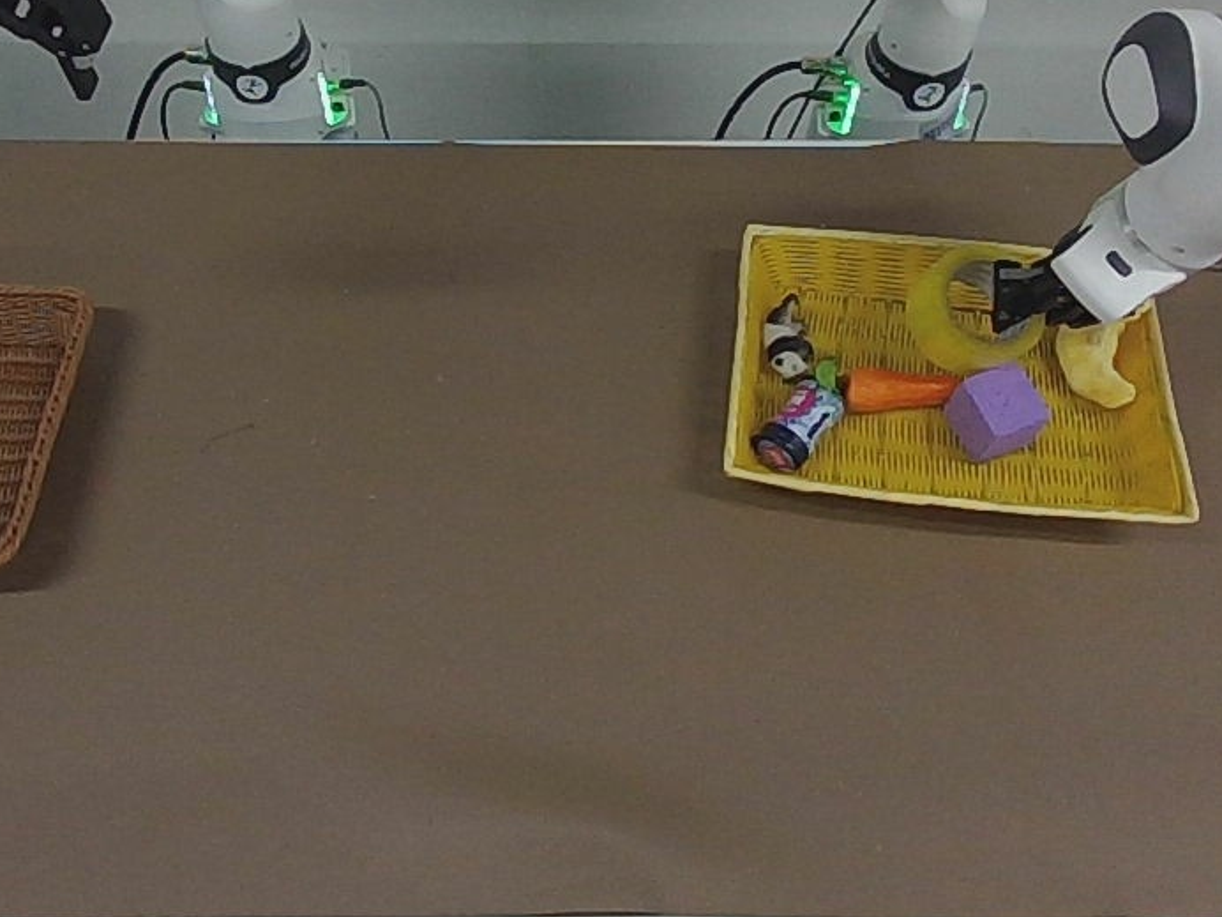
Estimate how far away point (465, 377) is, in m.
1.058
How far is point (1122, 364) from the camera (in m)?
1.012
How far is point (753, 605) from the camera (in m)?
0.921
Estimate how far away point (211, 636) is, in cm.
89.9
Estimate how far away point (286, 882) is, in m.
0.792
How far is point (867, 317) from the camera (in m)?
1.094
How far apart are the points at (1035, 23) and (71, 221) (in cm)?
159.5
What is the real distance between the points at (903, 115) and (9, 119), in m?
1.622
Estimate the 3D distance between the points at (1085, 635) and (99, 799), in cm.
79.8
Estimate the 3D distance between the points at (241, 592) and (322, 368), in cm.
23.6
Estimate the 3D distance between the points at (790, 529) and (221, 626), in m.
0.496
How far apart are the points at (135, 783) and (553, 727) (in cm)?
32.3
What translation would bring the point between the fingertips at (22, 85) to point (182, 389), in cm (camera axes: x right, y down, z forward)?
-1.1, 21.4, 33.0
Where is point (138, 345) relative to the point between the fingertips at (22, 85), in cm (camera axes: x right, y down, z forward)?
-6.5, 17.2, 35.9
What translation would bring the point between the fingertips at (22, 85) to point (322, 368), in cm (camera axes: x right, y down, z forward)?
12.0, 19.4, 34.6
